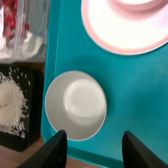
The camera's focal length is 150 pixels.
Query: do i go right to grab the teal tray seen at x=146, y=107?
Result: Yes
Query: In this wrist-cam shot, is the white bowl seen at x=76, y=105 on the left or the right side of the fingers? Tell me briefly.
Result: Left, as far as I can tell.
Query: gripper pushed 11 cm where it points... still short of the teal tray seen at x=146, y=107?
Result: Yes
Query: distance camera the white bowl seen at x=76, y=105
Round it. Answer in a sentence.
Result: It's roughly 31 cm from the lens.
